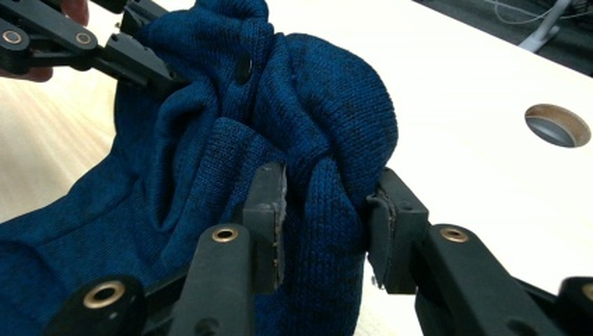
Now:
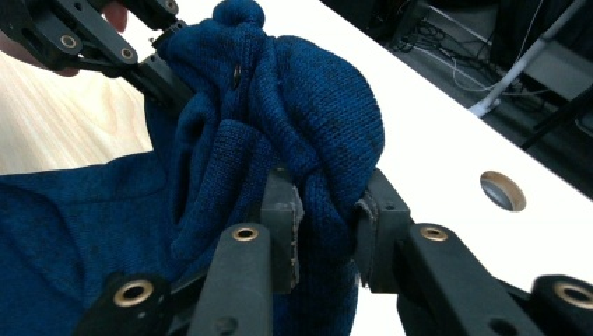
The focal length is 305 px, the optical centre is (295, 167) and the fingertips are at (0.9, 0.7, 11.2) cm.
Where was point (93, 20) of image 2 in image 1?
[33, 9]
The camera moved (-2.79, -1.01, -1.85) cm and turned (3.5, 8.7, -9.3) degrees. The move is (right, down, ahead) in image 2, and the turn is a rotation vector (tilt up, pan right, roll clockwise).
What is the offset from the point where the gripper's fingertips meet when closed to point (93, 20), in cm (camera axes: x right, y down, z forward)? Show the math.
Match in image 1: (33, 9)
Lens distortion: small
Without the rotation = (33, 9) rotated by (-3.5, -8.7, 9.3) degrees = (-14, -38)
Disparity in x = -14 - 93 = -107 px
Pixels from centre = -14 - 295 = -309 px
Depth = (focal length · move right - pixels from centre · move ahead) / disparity = (305 · (-2.79) - (-309) · (-1.85)) / (-107) = (-850.95 - 571.65) / (-107) = -1422.6 / (-107) = 13.3 cm
Right of the camera ≈ -9.0 cm
Down from the camera ≈ -6.5 cm
From the fingertips = (right, down, depth) - fingertips = (-9.0, -6.5, 13.3) - (0.9, 0.7, 11.2) = (-9.9, -7.2, 2.1) cm
Between the fingers? no
